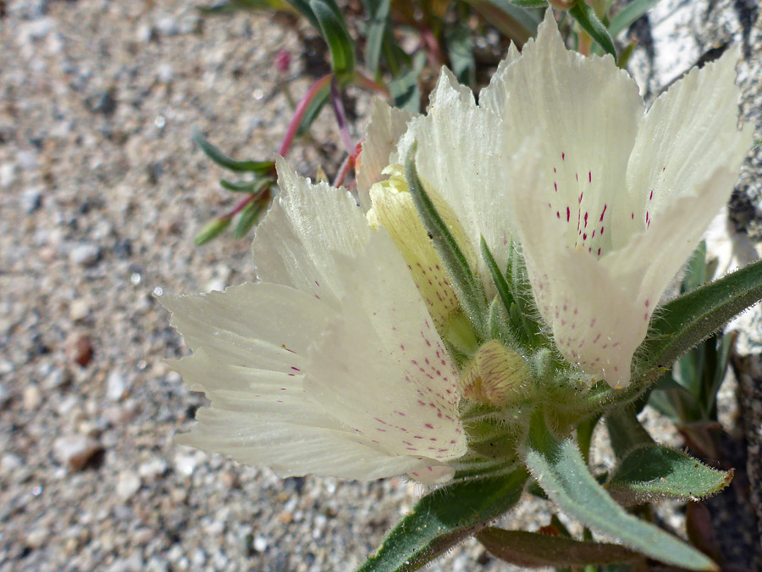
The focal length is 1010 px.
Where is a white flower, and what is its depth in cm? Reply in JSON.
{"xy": [586, 183], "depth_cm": 11.2}
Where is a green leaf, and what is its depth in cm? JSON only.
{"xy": [449, 250], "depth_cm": 10.8}
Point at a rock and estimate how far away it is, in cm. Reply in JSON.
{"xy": [74, 450], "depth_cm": 20.3}
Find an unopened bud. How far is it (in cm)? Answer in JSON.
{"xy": [495, 374], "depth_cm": 10.9}
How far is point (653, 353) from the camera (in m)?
0.114
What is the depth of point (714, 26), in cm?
17.1
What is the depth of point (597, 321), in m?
0.103
